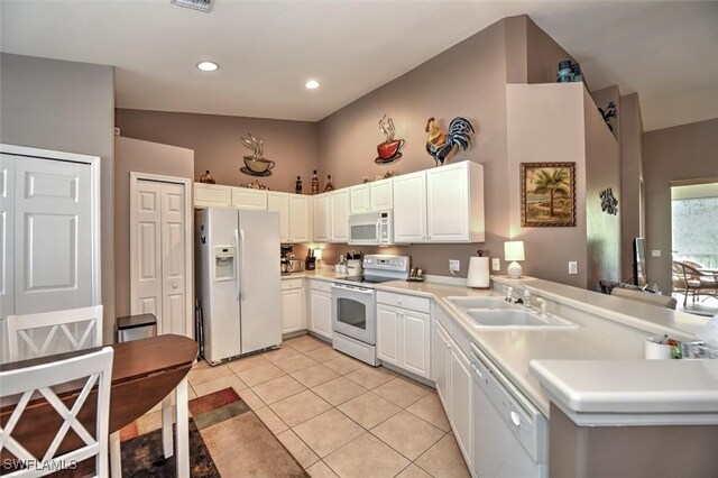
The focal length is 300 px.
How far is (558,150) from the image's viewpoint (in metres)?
2.83

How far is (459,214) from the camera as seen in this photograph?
9.48 ft

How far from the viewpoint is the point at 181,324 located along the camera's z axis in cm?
346

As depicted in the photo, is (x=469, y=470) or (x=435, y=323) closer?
(x=469, y=470)

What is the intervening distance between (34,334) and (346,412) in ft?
8.57

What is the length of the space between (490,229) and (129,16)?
3564mm

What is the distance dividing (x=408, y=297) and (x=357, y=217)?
4.65 ft

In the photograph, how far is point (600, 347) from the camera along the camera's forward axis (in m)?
1.37

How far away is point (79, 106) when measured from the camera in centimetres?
279

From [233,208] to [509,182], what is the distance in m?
3.25

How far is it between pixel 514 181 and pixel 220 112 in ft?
13.2

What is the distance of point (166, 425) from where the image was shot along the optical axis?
6.68 feet

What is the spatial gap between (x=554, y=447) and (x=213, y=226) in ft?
11.6

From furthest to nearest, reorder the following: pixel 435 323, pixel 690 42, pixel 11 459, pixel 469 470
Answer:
pixel 690 42 > pixel 435 323 > pixel 469 470 > pixel 11 459

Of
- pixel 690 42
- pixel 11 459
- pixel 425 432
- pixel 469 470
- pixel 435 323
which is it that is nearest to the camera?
pixel 11 459

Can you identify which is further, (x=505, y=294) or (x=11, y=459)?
(x=505, y=294)

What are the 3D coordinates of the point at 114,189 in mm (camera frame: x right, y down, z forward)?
(-2471, -506, 3072)

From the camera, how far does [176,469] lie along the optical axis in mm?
1796

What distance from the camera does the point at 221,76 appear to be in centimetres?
342

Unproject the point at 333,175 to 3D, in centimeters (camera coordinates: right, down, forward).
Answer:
(-41, -104, 498)

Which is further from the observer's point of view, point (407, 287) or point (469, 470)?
point (407, 287)

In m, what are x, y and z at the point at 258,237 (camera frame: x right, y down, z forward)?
(-1.26, -0.02, 3.80)

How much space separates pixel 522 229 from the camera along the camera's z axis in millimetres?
2857
